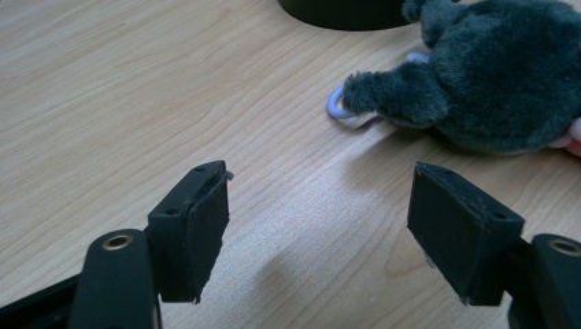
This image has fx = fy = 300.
- Looking at this photo, what's the depth of point (454,221)? Report lengths in cm.
- 7.1 centimeters.
- Locate the plush and estimate the distance from the camera (cm). If it isn't there, say 'can't see it'.
- (480,82), 10.0 centimeters
- Along the viewing direction, how far away is point (518,65)? Report lengths in cm.
- 9.6 centimeters.
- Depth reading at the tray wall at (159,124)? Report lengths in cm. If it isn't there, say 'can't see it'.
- can't see it
